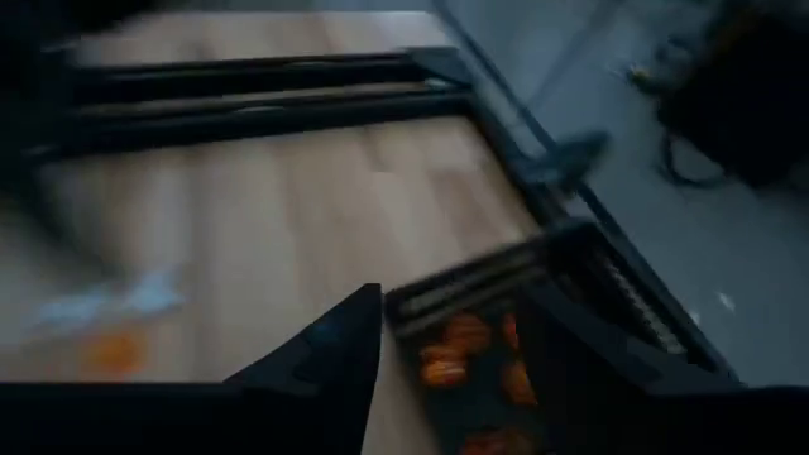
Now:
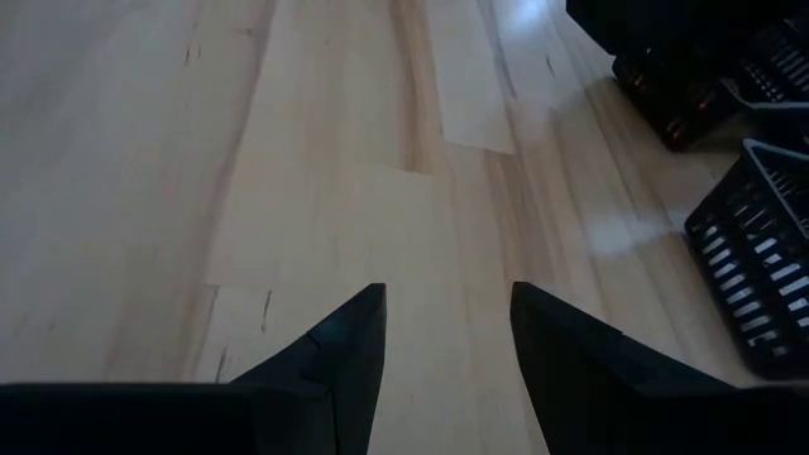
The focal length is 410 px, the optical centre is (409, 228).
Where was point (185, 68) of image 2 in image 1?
out of view
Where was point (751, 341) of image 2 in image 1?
out of view
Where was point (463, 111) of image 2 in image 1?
out of view
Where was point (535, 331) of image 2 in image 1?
on the gripper
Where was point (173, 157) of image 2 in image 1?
out of view
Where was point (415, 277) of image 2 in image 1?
out of view
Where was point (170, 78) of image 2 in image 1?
out of view
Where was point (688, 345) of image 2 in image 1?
out of view
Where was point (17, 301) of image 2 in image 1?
out of view
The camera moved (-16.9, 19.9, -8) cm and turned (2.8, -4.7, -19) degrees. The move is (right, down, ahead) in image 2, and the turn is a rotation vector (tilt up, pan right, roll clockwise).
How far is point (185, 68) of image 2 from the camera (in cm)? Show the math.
Same point in image 1: out of view, so can't triangulate
Depth by eye ≈ 17.9 cm
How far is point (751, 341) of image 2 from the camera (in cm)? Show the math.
Same point in image 1: out of view, so can't triangulate
Depth by eye ≈ 18.5 cm
